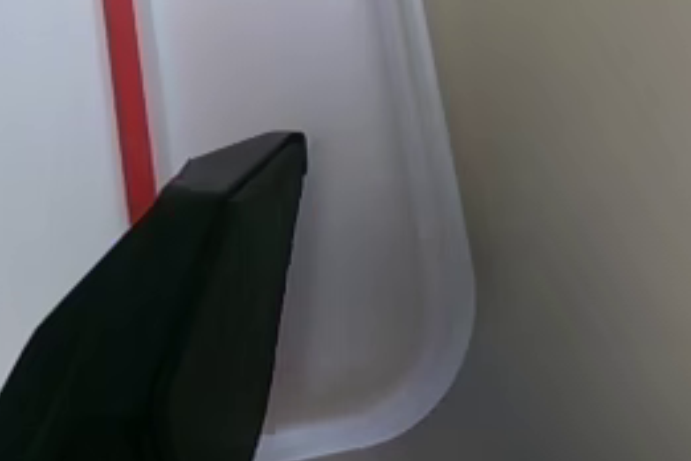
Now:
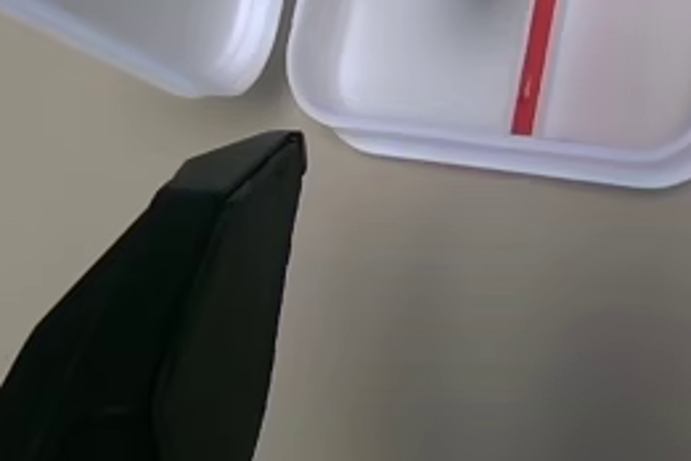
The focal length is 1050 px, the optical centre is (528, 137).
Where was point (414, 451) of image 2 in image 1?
out of view
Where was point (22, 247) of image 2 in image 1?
out of view
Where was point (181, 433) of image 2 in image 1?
on the gripper
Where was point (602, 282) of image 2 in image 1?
out of view
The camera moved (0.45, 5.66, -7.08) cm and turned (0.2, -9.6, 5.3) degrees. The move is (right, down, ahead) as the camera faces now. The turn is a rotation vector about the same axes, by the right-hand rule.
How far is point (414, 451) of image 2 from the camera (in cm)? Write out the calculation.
In image 1: out of view, so can't triangulate
Depth: about 19.0 cm
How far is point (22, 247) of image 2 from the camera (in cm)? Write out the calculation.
In image 1: out of view, so can't triangulate
Depth: about 22.2 cm
